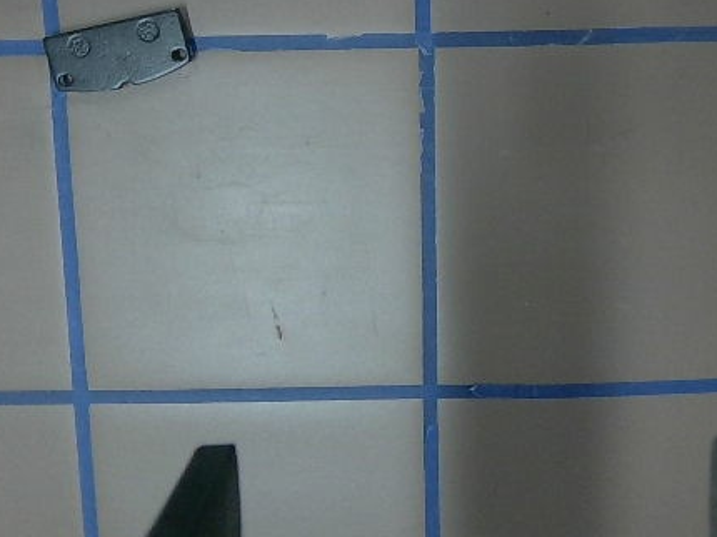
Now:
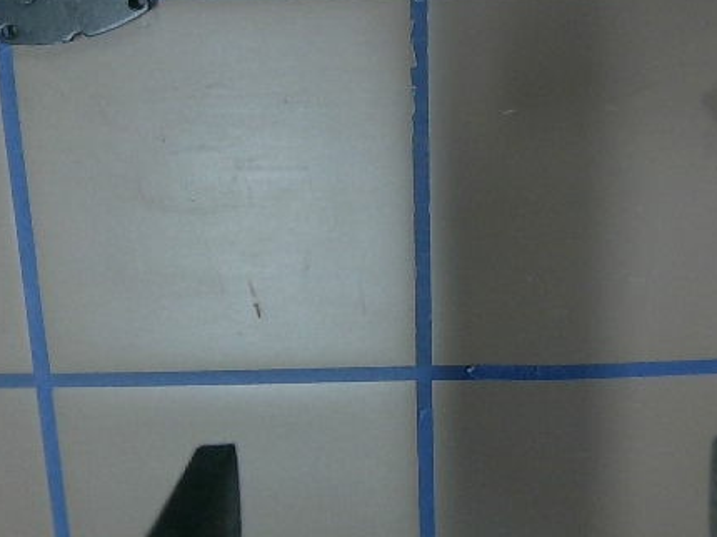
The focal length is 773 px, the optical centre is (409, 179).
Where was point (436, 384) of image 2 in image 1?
[441, 402]
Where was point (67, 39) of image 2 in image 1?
[116, 86]
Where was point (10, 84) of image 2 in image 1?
[63, 126]
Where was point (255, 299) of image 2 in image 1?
[277, 322]
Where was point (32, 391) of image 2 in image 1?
[70, 407]
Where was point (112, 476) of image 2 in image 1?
[141, 488]
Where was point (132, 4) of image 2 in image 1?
[175, 56]
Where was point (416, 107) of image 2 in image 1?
[424, 148]
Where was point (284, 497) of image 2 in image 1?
[300, 510]
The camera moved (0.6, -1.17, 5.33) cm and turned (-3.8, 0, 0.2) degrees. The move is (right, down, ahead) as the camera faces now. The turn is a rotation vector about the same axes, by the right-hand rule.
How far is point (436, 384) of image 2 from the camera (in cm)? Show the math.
In image 1: (441, 402)
Lens distortion: small
Corrected for the turn = (441, 402) rotated by (3.8, 0, -0.2) degrees = (441, 347)
Disparity in y = 347 - 384 = -37 px
Pixels from centre = 347 - 179 = 168 px
Depth = (focal length · move down - pixels from centre · move ahead) / disparity = (773 · (-1.17) - 168 · 5.33) / (-37) = (-904.41 - 895.44) / (-37) = -1799.85 / (-37) = 48.6 cm
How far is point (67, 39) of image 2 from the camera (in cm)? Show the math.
In image 1: (116, 86)
Lens distortion: small
Corrected for the turn = (116, 86) rotated by (3.8, 0, -0.2) degrees = (113, 35)
Disparity in x = 113 - 67 = 46 px
Pixels from centre = 113 - 409 = -296 px
Depth = (focal length · move right - pixels from centre · move ahead) / disparity = (773 · 0.6 - (-296) · 5.33) / 46 = (463.8 - (-1577.68)) / 46 = 2041.48 / 46 = 44.4 cm
